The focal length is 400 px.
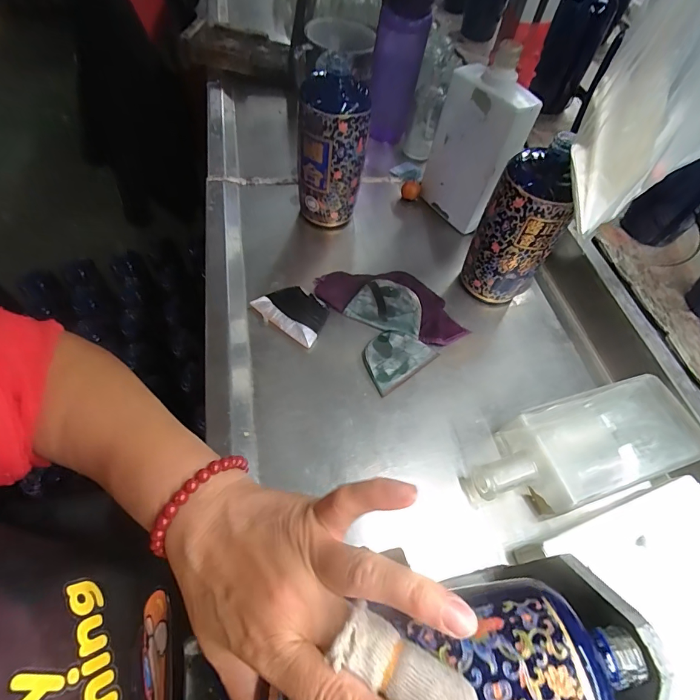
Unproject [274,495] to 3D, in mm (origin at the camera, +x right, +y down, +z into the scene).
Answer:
(-42, 81, 223)

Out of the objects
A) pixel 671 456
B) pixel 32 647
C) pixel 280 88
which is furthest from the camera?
pixel 280 88

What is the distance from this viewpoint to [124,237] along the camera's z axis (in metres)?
1.290

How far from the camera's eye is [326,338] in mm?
447

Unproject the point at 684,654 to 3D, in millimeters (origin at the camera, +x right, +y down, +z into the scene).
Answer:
(238, 216, 284)

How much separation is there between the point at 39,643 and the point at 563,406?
0.409 metres

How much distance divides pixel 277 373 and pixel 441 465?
0.616 feet

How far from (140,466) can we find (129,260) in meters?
0.989

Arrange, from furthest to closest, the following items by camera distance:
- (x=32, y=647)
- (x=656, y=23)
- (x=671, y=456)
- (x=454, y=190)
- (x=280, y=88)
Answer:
1. (x=280, y=88)
2. (x=454, y=190)
3. (x=671, y=456)
4. (x=656, y=23)
5. (x=32, y=647)

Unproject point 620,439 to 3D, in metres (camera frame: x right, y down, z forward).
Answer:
(0.246, 0.082, 0.364)

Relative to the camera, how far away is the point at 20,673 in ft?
0.589

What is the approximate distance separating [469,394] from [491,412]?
0.095 ft

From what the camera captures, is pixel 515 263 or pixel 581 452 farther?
pixel 515 263

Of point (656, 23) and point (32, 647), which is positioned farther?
point (656, 23)

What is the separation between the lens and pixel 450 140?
1.705 feet

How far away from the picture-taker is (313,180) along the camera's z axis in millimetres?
490

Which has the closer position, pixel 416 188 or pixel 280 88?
pixel 416 188

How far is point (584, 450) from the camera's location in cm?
35.6

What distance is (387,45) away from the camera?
570 mm

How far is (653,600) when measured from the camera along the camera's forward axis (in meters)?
0.294

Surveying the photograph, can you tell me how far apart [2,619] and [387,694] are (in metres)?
0.177

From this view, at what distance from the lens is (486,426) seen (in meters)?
0.409

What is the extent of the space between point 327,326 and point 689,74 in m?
0.357
